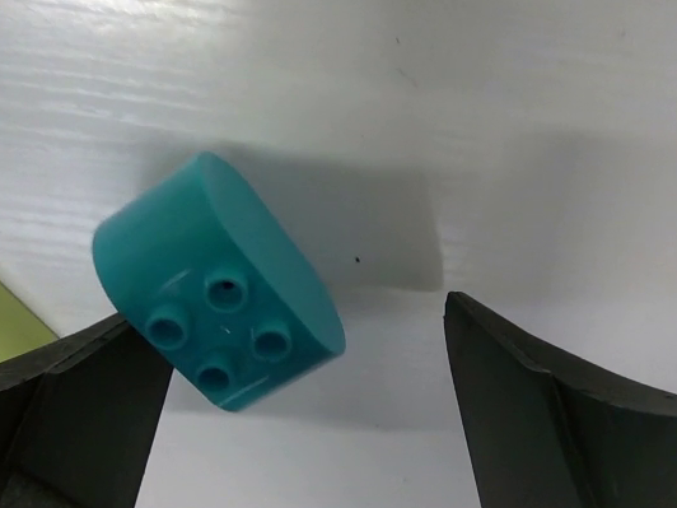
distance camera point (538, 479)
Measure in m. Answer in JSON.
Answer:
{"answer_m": 0.083}
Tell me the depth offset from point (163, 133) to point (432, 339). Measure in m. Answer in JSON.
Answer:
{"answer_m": 0.038}
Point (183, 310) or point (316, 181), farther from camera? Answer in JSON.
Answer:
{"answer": "point (316, 181)"}
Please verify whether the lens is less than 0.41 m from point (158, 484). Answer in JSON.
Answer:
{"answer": true}
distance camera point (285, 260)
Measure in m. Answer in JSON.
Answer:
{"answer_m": 0.121}
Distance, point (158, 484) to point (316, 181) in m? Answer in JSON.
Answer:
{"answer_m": 0.129}
